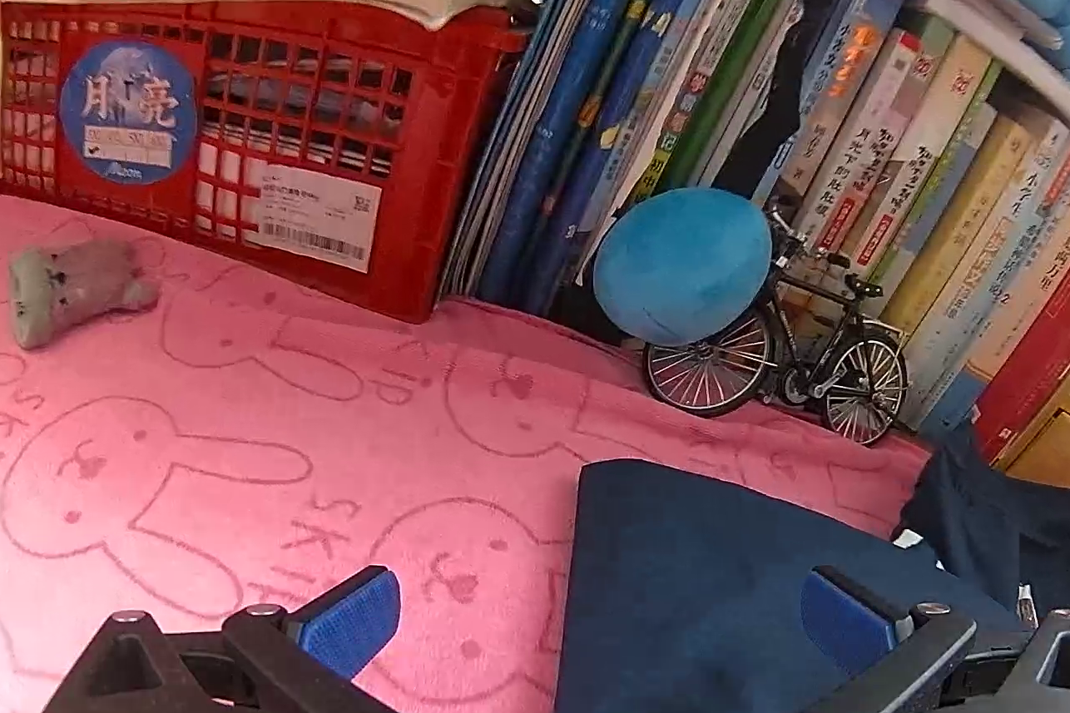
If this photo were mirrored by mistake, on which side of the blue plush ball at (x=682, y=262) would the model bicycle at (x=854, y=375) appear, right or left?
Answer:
Left
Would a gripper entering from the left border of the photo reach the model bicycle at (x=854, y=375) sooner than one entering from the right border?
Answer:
No
